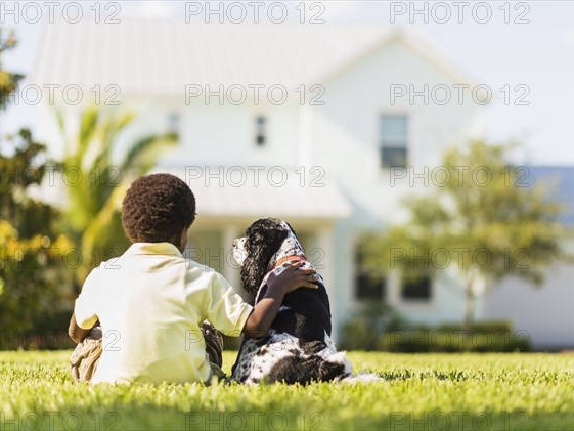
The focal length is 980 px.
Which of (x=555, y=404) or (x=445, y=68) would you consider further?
(x=445, y=68)

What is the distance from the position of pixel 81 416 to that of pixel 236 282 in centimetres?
1970

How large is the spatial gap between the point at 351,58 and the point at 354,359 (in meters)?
16.0

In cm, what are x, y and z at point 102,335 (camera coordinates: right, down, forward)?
(-116, 76, 617)

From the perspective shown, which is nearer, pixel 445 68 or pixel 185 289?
pixel 185 289

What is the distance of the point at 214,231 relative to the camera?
86.8 ft

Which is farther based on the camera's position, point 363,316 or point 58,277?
point 363,316

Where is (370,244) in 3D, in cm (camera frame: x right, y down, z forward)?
(211, 72, 2466)

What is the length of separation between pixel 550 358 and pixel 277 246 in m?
6.85

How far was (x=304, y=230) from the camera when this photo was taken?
86.4 ft

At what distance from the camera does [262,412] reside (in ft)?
16.5

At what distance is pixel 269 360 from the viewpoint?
605 cm

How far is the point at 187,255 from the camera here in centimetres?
2414

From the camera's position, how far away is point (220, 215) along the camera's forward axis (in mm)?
24232

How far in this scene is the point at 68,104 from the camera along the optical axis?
87.2 feet

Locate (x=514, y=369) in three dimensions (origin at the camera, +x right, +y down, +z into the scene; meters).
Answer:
(2.13, 1.44, 9.17)

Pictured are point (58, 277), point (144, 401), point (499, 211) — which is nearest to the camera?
point (144, 401)

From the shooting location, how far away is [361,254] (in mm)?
26363

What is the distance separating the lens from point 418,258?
24.3 meters

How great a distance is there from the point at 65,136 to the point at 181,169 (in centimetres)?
599

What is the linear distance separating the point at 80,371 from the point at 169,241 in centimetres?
121

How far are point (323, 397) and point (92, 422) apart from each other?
1.27m

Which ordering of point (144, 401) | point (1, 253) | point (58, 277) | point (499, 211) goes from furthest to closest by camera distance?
point (499, 211) → point (58, 277) → point (1, 253) → point (144, 401)
